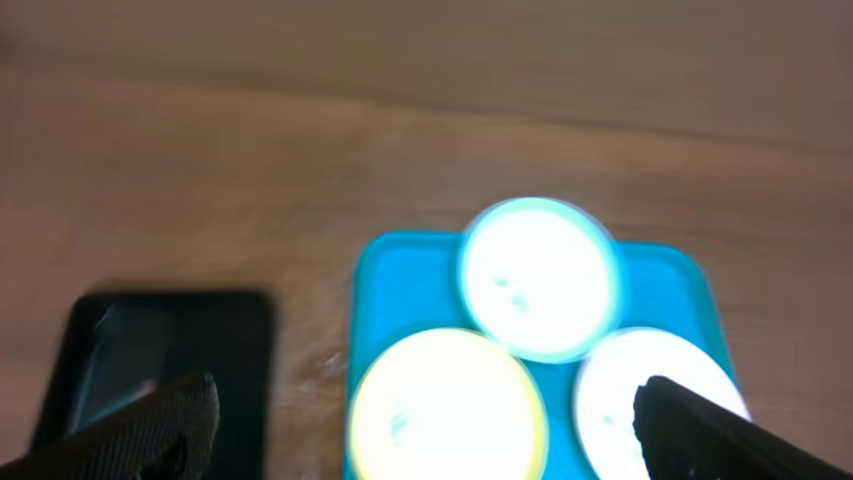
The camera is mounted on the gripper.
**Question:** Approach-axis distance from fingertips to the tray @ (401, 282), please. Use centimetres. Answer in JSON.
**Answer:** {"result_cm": 34.5}

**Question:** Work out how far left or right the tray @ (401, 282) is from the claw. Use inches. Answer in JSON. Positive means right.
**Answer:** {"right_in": -1.2}

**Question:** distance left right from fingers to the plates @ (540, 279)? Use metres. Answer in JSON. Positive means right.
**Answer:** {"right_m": 0.129}

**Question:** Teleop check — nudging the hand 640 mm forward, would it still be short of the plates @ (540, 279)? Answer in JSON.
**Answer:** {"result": false}

